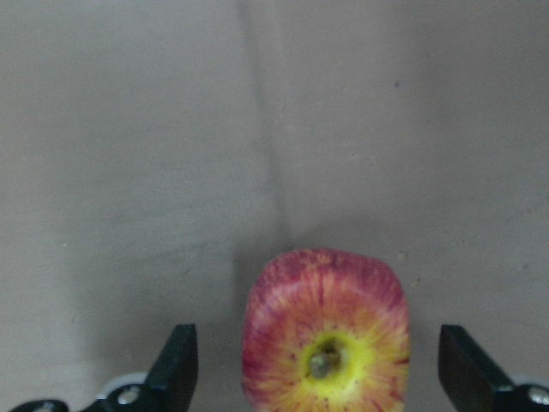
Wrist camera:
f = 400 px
Query: Find the apple and give the pixel.
Result: (327, 344)
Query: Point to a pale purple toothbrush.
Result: not in frame
Query: depth from camera for pixel (467, 99)
Say it as you would aloud.
Result: seven inches
